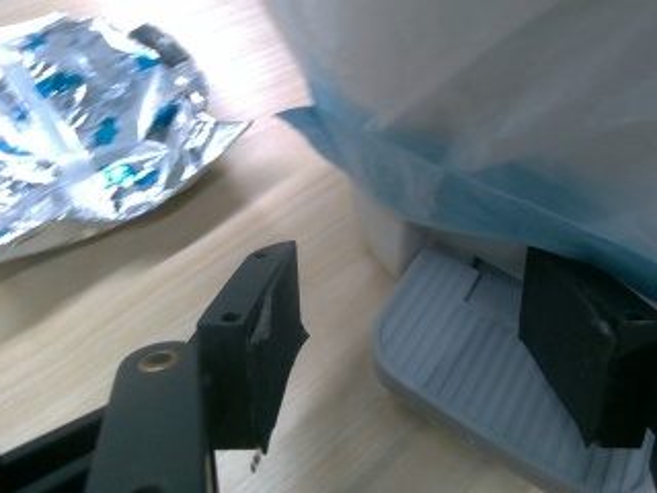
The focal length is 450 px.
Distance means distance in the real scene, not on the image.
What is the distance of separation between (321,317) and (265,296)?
0.199 ft

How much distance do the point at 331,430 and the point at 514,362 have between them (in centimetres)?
5.8

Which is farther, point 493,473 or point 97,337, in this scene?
point 97,337

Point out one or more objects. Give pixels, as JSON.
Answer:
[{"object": "blue liner bag", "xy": [592, 206]}]

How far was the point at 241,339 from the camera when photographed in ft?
0.237

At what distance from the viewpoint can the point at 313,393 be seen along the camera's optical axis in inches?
5.09

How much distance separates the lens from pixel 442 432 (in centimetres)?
12.0

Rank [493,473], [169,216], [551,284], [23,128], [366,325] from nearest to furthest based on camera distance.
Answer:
1. [551,284]
2. [493,473]
3. [366,325]
4. [169,216]
5. [23,128]

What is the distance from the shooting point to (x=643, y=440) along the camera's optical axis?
69mm

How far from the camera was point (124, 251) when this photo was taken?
0.161 m

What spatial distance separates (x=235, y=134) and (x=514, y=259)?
0.348 feet

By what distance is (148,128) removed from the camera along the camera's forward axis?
0.610 feet

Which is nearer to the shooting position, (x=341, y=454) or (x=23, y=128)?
(x=341, y=454)

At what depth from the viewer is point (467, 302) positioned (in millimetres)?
94

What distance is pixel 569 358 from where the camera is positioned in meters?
0.076

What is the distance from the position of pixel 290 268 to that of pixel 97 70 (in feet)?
0.543

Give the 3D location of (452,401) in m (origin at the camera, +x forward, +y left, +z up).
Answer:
(0.082, -0.023, -0.029)

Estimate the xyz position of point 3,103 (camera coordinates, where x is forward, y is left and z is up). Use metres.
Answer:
(0.201, 0.137, 0.060)
